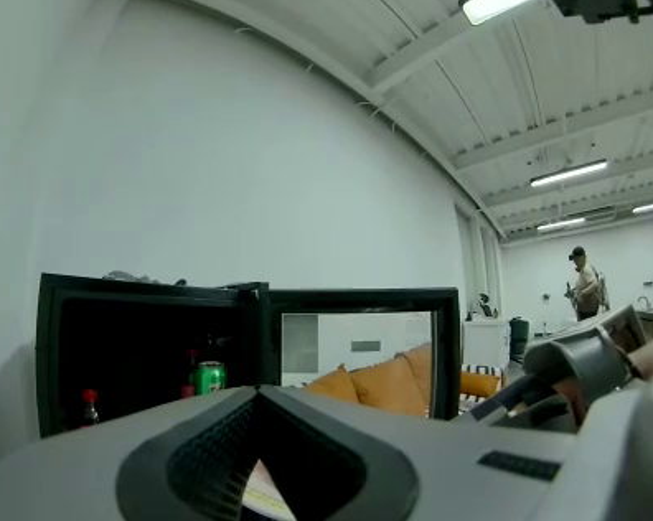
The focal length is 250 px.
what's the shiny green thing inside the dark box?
a drink can
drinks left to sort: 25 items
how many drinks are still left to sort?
there are 25 items left to sort.
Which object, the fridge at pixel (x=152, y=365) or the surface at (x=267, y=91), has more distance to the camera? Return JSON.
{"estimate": "surface at (x=267, y=91)"}
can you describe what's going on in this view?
it's a white-walled room with a ribbed ceiling and strip lights, seen from behind a dark gripper. a small black fridge stands open with drinks inside, and there are orange-brown cushions behind its door. someone in a dark cap is standing in the background on the right.
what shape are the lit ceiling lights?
long and narrow, like bars
